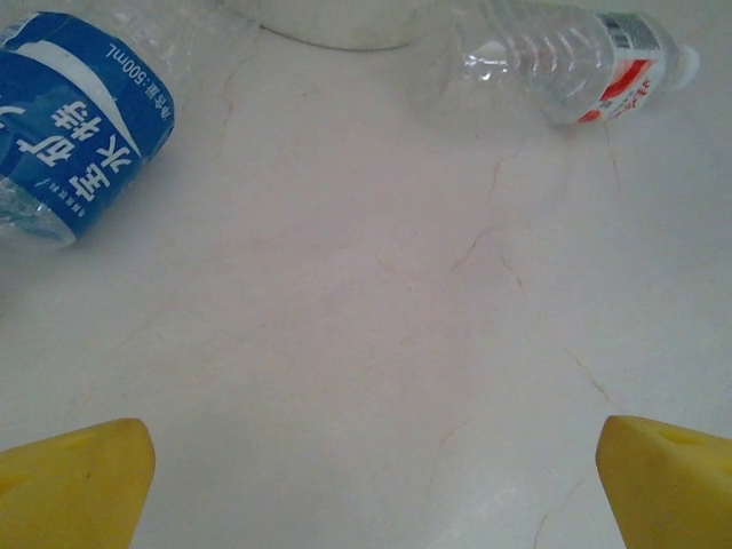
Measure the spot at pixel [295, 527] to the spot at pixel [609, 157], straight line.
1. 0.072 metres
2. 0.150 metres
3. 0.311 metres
3
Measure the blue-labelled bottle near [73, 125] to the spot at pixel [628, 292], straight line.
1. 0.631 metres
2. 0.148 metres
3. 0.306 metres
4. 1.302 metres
3
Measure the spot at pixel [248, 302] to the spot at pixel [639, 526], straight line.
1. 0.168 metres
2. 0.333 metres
1
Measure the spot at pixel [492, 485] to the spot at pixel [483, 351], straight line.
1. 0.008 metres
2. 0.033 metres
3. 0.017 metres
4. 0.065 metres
4
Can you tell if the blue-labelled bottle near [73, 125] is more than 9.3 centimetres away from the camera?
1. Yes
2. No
1
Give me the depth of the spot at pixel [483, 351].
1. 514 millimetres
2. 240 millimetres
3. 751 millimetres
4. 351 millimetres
2
